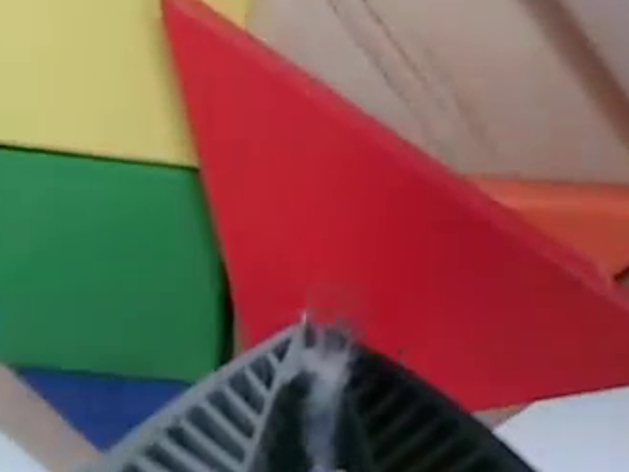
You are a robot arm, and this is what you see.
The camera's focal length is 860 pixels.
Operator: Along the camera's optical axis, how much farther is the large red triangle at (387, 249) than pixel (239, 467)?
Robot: 0.028 meters
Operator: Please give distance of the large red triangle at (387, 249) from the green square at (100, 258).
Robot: 0.044 meters
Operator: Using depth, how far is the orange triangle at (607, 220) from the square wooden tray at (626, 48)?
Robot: 0.026 meters
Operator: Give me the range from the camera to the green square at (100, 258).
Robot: 0.135 meters
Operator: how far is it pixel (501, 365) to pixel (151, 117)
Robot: 0.065 meters
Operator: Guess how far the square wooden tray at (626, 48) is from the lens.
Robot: 0.124 meters
